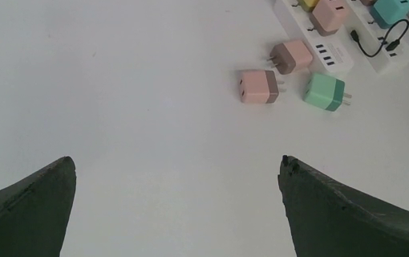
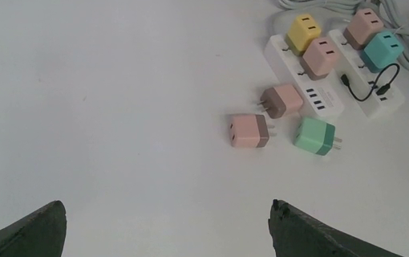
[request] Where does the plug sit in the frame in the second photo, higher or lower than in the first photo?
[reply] lower
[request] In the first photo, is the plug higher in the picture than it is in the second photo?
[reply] yes
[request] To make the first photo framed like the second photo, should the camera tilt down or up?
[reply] up
